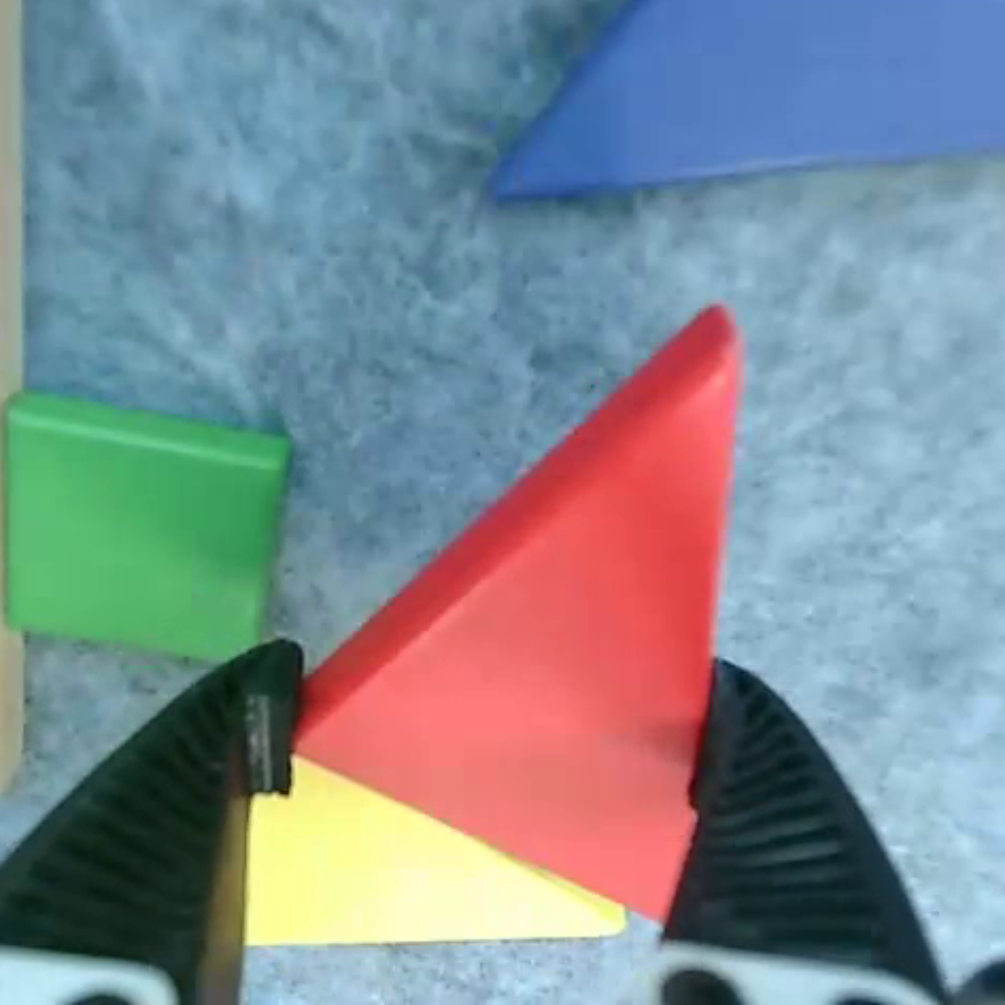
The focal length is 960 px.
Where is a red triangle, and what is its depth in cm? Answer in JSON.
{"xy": [566, 625], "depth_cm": 10.3}
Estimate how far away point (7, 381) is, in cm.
11.8
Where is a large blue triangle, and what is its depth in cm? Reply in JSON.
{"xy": [799, 81], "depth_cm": 9.5}
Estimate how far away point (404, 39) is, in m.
0.104
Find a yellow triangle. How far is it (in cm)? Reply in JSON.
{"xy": [396, 865], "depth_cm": 15.6}
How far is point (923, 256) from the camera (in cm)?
11.3
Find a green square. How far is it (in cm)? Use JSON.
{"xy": [143, 527], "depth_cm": 12.6}
